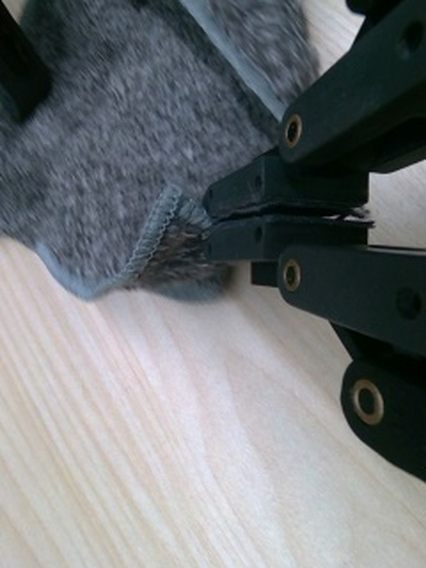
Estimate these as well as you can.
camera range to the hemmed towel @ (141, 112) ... 0.14 m
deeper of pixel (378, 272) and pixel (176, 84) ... Pixel (176, 84)
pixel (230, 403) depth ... 0.13 m
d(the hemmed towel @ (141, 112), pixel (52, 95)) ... 0.05 m
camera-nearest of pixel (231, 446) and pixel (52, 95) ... Pixel (231, 446)
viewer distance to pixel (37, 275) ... 0.17 m
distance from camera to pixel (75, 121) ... 0.16 m
